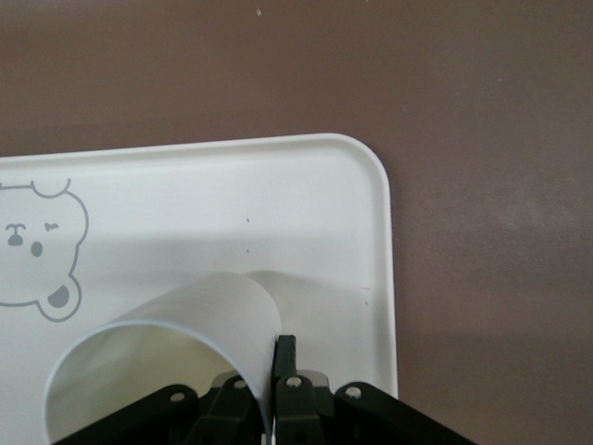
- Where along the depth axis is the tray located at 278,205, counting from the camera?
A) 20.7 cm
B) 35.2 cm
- A
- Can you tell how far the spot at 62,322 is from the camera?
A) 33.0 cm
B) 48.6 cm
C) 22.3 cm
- C
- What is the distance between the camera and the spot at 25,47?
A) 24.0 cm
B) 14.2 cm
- A
